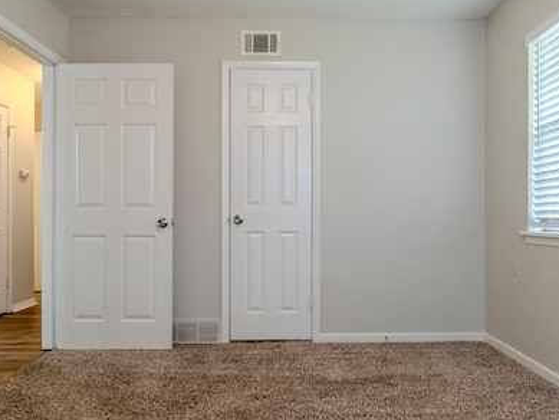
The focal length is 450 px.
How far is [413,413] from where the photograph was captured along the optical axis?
210 centimetres

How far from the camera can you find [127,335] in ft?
10.6

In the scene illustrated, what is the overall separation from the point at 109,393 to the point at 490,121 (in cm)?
313

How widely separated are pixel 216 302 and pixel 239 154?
1146 mm

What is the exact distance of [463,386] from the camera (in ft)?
8.02

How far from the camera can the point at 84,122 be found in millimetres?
3283

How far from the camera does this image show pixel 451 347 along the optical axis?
322 cm

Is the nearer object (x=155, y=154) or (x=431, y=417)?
(x=431, y=417)

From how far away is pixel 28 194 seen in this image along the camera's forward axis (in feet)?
16.1

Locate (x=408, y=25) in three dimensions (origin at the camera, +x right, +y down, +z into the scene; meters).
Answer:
(0.99, -1.41, 3.44)

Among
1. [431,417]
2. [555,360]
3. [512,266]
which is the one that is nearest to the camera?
[431,417]

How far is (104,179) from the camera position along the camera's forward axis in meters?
3.27

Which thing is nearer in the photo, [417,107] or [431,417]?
[431,417]

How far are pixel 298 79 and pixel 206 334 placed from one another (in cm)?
207

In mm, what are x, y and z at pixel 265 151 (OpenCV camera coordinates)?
(-108, -443, 3452)

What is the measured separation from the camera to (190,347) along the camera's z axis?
10.8 ft

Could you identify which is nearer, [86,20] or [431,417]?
[431,417]

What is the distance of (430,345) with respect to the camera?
3.26 meters

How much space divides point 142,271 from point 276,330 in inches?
43.0

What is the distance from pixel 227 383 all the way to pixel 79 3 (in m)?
2.79

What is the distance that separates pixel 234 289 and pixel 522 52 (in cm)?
258

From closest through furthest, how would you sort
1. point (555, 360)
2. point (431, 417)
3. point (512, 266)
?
point (431, 417)
point (555, 360)
point (512, 266)

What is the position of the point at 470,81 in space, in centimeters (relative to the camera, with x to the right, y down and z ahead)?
(148, -99, 344)
